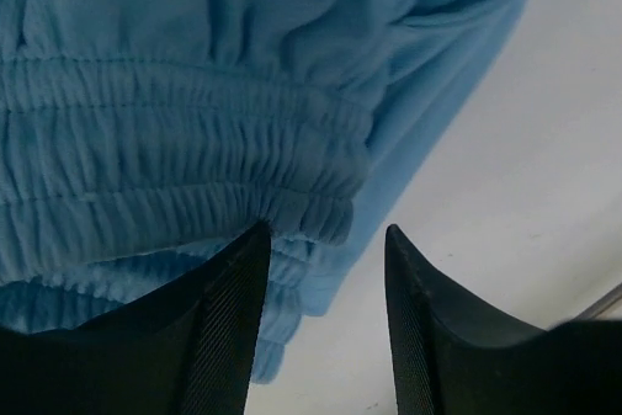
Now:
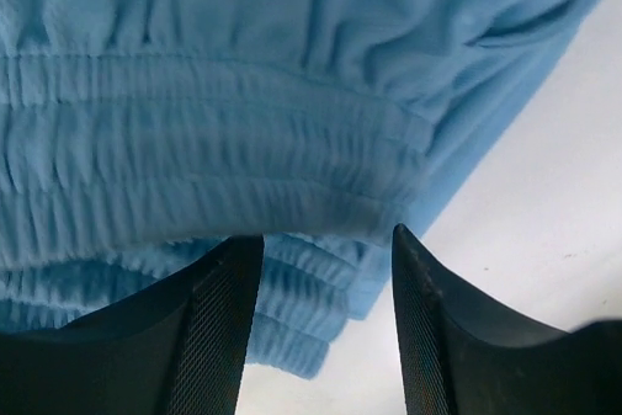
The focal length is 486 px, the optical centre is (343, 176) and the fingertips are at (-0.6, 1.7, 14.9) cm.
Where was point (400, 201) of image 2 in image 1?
[334, 192]
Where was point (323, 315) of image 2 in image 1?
[273, 316]
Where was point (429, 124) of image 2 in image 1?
[366, 112]
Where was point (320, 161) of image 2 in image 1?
[236, 159]
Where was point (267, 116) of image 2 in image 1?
[172, 117]
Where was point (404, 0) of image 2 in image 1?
out of view
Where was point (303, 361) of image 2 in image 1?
[256, 366]
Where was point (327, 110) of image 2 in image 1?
[241, 103]
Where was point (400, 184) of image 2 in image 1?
[332, 174]
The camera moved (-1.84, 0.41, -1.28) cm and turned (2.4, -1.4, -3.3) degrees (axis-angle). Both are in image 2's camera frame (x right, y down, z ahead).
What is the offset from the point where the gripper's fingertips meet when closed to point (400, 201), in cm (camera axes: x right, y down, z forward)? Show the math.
Same point in image 1: (334, 192)
Lens distortion: small
Corrected for the turn = (334, 192) rotated by (-2.4, 1.4, 3.3) degrees = (344, 212)
Parallax in x = 344 - 400 = -56 px
Pixels from centre = 344 - 343 = 1 px
Depth = (focal length · move right - pixels from centre · move ahead) / parallax = (486 · (-1.84) - 1 · (-1.28)) / (-56) = (-894.24 - (-1.28)) / (-56) = -892.96 / (-56) = 15.9 cm
Right of the camera = (x - centre x) · depth / focal length = (400 - 343) · 15.9 / 486 = 1.9 cm
Down from the camera = (y - centre y) · depth / focal length = (201 - 176) · 15.9 / 486 = 0.8 cm
Offset = (right, down, depth) - fingertips = (1.9, 0.8, 15.9) - (-0.6, 1.7, 14.9) = (2.5, -0.9, 1.0) cm
Would the fingertips close on that exact spot? maybe
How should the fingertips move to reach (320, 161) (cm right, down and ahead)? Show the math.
Same point in image 1: (236, 159)
Lens distortion: small
Corrected for the turn = (236, 159) rotated by (-2.4, 1.4, 3.3) degrees = (249, 174)
Parallax in x = 249 - 320 = -71 px
Pixels from centre = 249 - 343 = -94 px
Depth = (focal length · move right - pixels from centre · move ahead) / parallax = (486 · (-1.84) - (-94) · (-1.28)) / (-71) = (-894.24 - 120.32) / (-71) = -1014.56 / (-71) = 14.3 cm
Right of the camera = (x - centre x) · depth / focal length = (320 - 343) · 14.3 / 486 = -0.7 cm
Down from the camera = (y - centre y) · depth / focal length = (161 - 176) · 14.3 / 486 = -0.4 cm
Offset = (right, down, depth) - fingertips = (-0.7, -0.4, 14.3) - (-0.6, 1.7, 14.9) = (-0.1, -2.1, -0.6) cm
Would the fingertips close on that exact spot? no
